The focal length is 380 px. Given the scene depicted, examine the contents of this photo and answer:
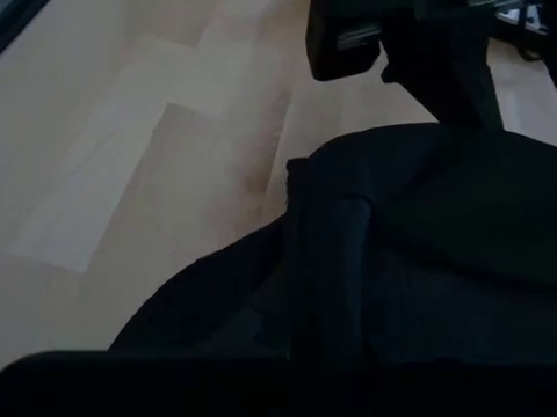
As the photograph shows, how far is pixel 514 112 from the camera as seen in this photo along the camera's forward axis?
37.1 centimetres

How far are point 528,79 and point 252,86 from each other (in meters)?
0.306

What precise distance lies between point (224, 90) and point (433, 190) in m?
0.172

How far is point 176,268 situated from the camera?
0.218 metres

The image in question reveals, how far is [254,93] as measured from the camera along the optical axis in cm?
29.6

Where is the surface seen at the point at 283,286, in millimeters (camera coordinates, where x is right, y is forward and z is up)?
(1, 84, -17)

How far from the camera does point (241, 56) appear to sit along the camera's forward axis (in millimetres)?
312

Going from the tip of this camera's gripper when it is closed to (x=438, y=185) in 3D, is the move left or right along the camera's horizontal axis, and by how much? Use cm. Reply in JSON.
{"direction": "right", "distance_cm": 7.7}

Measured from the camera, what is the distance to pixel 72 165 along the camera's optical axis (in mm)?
231

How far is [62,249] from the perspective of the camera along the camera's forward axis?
20.7 centimetres

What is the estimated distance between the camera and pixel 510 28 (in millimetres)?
414

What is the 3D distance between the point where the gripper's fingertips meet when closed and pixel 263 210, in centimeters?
14.2

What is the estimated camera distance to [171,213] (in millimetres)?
233

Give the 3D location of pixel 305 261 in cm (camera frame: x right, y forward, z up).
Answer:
(0.7, 9.8, -1.4)

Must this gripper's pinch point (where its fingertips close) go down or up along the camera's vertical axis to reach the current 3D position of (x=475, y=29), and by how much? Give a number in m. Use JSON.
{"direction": "up", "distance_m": 0.095}

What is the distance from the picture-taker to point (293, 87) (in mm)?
309

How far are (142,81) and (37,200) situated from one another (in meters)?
0.114

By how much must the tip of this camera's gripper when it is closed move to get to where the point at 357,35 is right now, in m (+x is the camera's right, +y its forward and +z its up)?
(0.030, 0.069, 0.101)

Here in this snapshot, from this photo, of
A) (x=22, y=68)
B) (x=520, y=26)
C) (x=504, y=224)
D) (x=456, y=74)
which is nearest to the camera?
(x=456, y=74)

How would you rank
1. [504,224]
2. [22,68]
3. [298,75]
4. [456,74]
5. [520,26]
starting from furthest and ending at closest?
[520,26] > [298,75] > [22,68] > [504,224] > [456,74]

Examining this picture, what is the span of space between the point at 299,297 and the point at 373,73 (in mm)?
312

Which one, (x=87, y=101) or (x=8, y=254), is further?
(x=87, y=101)

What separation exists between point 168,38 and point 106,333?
229 millimetres

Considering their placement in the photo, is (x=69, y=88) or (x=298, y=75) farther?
(x=298, y=75)

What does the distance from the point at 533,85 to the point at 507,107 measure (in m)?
0.061

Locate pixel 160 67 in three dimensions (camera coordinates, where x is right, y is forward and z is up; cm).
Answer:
(-9.0, 28.5, 10.8)
